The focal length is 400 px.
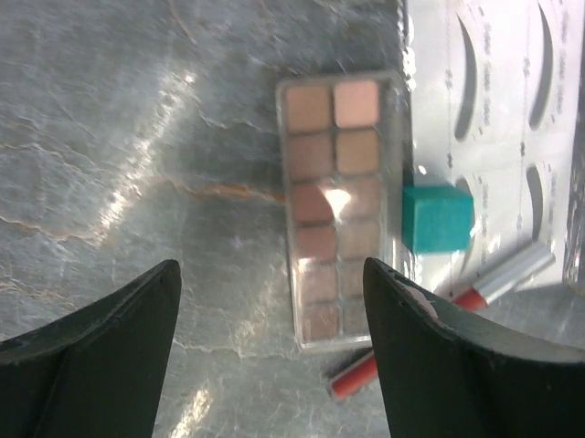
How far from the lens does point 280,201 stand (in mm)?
184

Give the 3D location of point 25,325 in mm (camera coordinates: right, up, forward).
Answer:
(-130, -52, 184)

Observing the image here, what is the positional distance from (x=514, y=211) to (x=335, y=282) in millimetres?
96

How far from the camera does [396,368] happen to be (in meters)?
0.109

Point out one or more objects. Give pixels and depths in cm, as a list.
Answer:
- palette (335, 205): 18.4 cm
- teal cube (437, 219): 16.9 cm

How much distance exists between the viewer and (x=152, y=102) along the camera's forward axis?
0.538 ft

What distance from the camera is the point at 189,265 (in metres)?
0.187

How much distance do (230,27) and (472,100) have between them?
0.111 metres

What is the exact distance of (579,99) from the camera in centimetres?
18.9

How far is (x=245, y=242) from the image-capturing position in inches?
7.37

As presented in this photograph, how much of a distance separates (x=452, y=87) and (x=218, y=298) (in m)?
0.147

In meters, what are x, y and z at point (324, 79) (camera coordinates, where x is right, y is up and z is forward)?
(0.014, 0.060, 0.171)

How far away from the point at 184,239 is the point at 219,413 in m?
0.103

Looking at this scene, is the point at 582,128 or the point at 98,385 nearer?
the point at 98,385

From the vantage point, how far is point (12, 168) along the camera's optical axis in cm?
16.3

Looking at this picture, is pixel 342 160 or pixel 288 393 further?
pixel 288 393

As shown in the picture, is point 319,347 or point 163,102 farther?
point 319,347

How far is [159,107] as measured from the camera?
0.540 ft
